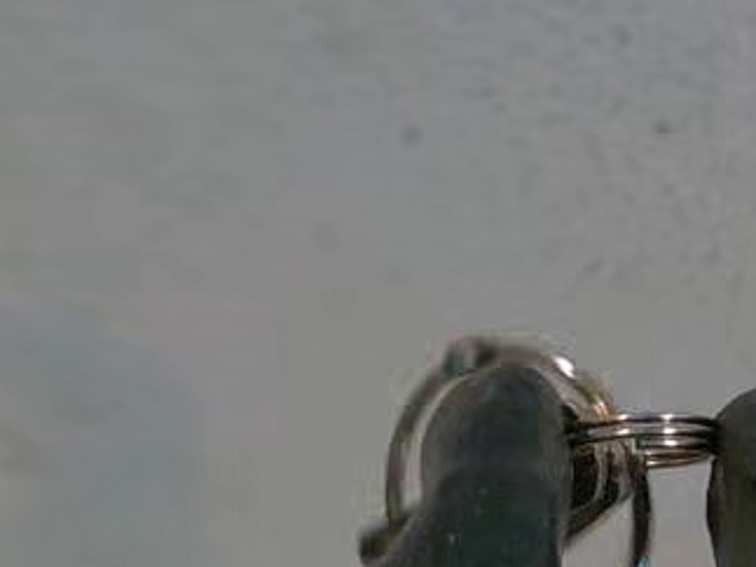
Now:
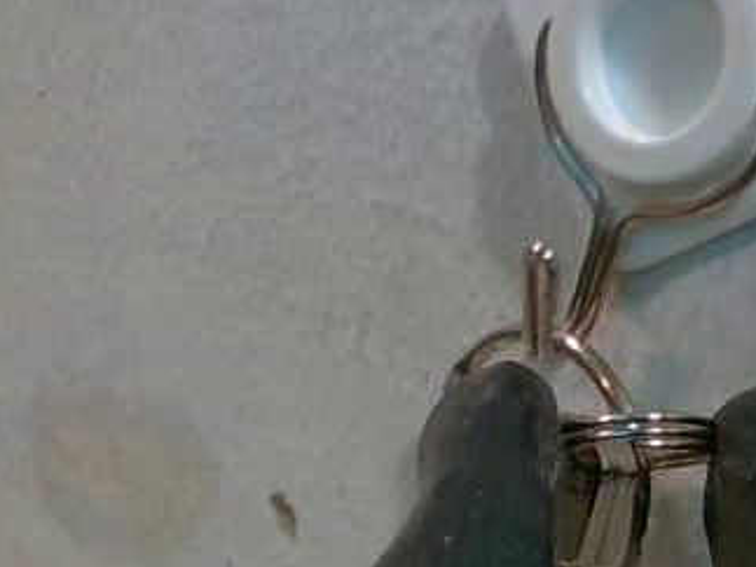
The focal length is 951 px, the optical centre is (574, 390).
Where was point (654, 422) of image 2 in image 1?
moved
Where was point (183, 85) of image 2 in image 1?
out of view
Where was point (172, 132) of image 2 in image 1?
out of view
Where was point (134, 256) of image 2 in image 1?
out of view
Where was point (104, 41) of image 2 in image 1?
out of view
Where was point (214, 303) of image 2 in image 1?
out of view
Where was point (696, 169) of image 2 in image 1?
out of view
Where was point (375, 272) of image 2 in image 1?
out of view
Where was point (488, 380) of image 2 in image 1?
on the gripper
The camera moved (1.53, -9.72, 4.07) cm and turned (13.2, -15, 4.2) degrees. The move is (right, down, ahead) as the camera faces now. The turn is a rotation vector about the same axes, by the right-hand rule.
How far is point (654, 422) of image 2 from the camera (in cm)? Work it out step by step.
Same point in image 1: it moved, so can't triangulate
Depth ≈ 11.8 cm
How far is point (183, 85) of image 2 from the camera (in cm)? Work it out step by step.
Same point in image 1: out of view, so can't triangulate
Depth ≈ 17.0 cm
